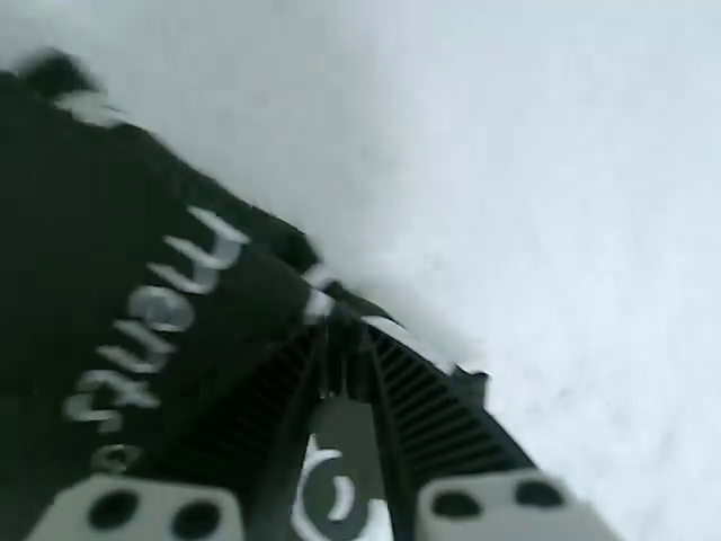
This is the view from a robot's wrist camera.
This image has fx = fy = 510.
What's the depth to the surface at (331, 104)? approximately 0.145 m
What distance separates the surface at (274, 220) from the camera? approximately 0.146 m
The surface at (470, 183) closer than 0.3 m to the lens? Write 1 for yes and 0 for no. 1
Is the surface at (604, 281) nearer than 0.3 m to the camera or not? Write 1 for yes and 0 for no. 1
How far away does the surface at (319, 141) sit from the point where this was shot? approximately 0.146 m
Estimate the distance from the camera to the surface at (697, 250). approximately 0.154 m
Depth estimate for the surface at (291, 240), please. approximately 0.147 m
